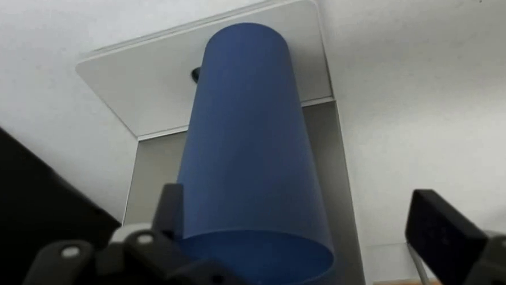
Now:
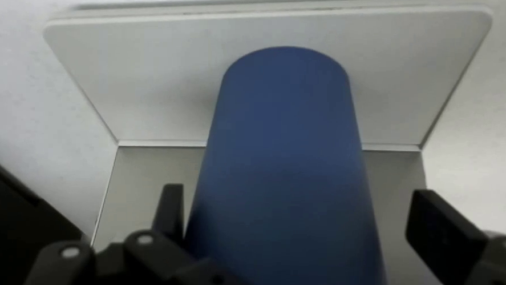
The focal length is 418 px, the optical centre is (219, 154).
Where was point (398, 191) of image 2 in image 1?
[322, 128]
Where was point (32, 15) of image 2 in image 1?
[70, 63]
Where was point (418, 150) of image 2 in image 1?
[333, 99]
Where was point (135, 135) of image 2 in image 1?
[149, 129]
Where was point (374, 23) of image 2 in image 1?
[256, 19]
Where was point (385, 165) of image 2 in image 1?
[313, 114]
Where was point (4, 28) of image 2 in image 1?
[55, 75]
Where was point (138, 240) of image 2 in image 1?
on the gripper
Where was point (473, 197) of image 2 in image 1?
[421, 138]
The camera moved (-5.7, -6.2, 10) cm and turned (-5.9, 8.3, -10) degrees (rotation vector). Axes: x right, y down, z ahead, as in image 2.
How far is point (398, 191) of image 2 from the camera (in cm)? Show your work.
In image 1: (322, 128)
Lens distortion: small
Corrected for the turn = (322, 128) rotated by (5.9, -8.3, 10) degrees = (267, 99)
Disparity in x = 267 - 398 = -131 px
Pixels from centre = 267 - 219 = 48 px
Depth = (focal length * move right - pixels from centre * move ahead) / disparity = (418 * (-5.7) - 48 * 10) / (-131) = (-2382.6 - 480) / (-131) = -2862.6 / (-131) = 21.9 cm
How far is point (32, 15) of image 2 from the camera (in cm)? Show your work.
In image 1: (70, 63)
Lens distortion: small
Corrected for the turn = (70, 63) rotated by (5.9, -8.3, 10) degrees = (16, -24)
Disparity in y = -24 - 15 = -39 px
Pixels from centre = -24 - 154 = -178 px
Depth = (focal length * move down - pixels from centre * move ahead) / disparity = (418 * (-6.2) - (-178) * 10) / (-39) = (-2591.6 - (-1780)) / (-39) = -811.6 / (-39) = 20.8 cm
